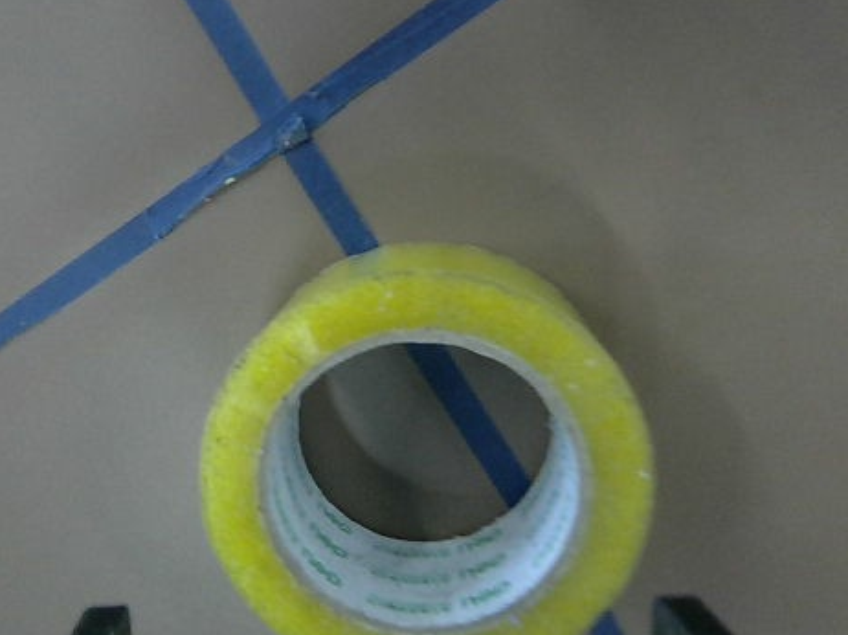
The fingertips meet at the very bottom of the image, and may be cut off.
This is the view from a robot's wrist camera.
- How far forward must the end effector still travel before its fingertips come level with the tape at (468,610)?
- 6.6 cm
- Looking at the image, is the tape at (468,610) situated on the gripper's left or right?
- right
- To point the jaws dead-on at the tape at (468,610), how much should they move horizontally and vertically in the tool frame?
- right by 2.7 cm / down by 3.0 cm
